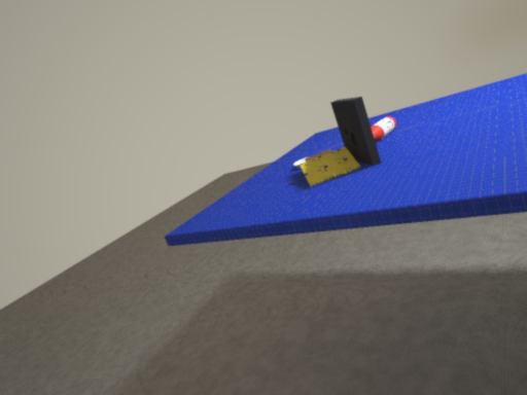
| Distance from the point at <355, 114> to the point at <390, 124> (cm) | 30.8 |
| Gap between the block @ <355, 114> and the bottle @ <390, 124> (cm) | 5.8 |
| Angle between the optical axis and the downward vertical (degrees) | 76 |
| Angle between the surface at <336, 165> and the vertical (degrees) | 68 |
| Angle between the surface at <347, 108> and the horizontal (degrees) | 90 |
